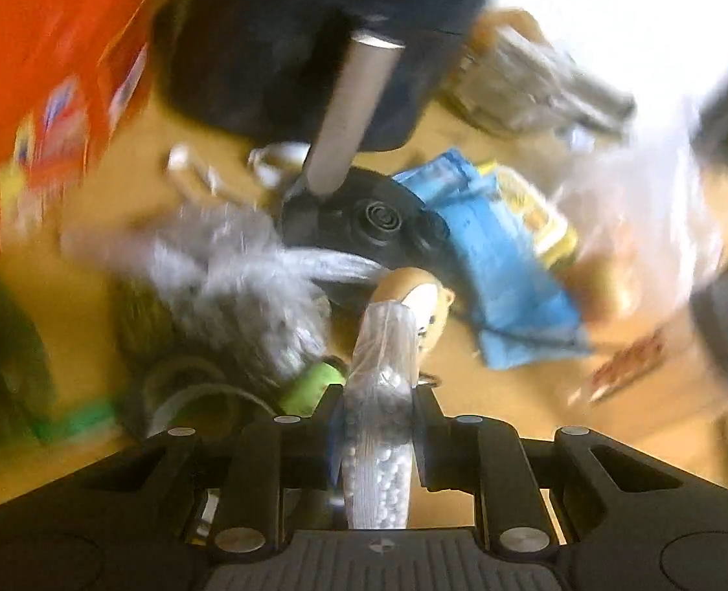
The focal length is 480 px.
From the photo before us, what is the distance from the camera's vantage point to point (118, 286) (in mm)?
269

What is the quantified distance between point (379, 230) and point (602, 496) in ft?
0.918

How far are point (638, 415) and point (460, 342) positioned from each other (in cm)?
14.8

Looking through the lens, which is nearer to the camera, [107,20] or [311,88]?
[107,20]

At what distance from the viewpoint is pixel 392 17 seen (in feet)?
0.947

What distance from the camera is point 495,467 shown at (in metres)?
0.081

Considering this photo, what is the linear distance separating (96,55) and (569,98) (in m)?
0.431

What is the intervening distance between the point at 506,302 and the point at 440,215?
3.35 inches

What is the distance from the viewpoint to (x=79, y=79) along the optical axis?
0.200 metres

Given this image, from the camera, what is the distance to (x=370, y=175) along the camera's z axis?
0.386m

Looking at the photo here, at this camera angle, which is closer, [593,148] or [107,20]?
[107,20]

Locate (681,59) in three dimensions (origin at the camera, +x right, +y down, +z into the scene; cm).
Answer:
(66.3, -49.6, 75.9)

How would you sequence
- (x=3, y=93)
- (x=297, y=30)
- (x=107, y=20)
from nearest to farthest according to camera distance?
1. (x=3, y=93)
2. (x=107, y=20)
3. (x=297, y=30)

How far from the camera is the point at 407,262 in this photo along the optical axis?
34.2cm

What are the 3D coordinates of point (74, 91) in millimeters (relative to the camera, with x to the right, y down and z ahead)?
(-152, -105, 202)

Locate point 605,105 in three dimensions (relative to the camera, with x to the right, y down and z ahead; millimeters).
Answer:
(230, -181, 392)

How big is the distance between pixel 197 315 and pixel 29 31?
0.169 meters

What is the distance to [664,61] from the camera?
76.4cm

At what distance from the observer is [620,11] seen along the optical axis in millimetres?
662

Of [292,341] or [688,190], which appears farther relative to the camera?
[688,190]

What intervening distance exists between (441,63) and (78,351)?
33.9 centimetres

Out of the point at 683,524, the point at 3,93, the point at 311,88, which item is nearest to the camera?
the point at 683,524

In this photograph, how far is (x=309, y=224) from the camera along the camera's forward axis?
1.075 feet
